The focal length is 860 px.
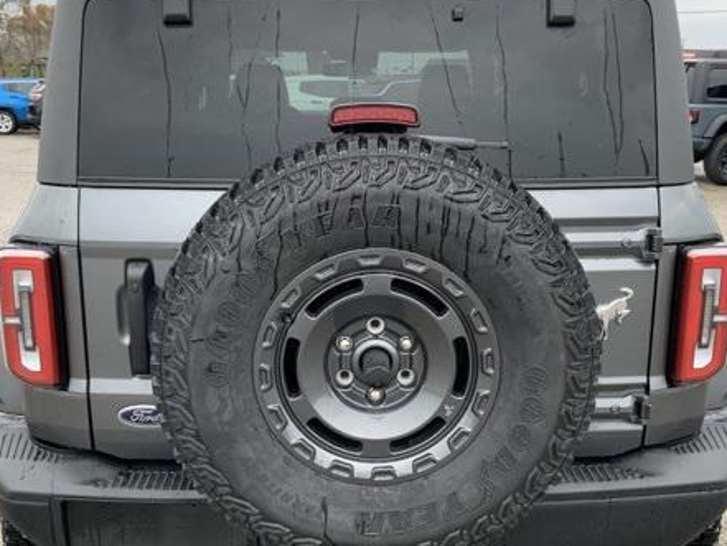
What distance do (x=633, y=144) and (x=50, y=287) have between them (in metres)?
1.50

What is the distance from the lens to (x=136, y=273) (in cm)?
205

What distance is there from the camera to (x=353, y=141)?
183 centimetres

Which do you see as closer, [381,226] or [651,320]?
[381,226]

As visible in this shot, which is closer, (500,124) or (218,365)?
(218,365)

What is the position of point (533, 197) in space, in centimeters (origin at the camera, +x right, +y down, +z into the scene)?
(40, -18, 205)

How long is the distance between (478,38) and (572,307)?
0.77m

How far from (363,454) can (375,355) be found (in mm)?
224

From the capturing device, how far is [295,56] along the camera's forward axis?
85.5 inches

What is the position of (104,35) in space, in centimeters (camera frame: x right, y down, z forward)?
(-64, -58, 212)

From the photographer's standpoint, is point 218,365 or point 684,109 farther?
point 684,109

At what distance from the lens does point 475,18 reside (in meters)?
2.18

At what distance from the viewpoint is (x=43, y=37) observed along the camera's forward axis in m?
50.4

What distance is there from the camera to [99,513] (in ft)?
6.83

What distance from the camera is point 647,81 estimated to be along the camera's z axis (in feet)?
7.21

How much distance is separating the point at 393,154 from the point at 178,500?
3.22 feet

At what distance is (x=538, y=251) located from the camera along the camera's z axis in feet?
5.91

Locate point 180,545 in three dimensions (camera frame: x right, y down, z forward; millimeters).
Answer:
(-452, 672, 2103)

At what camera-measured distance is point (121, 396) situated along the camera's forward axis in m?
2.13

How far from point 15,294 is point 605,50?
5.23 ft

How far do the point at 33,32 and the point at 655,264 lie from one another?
53.6 meters
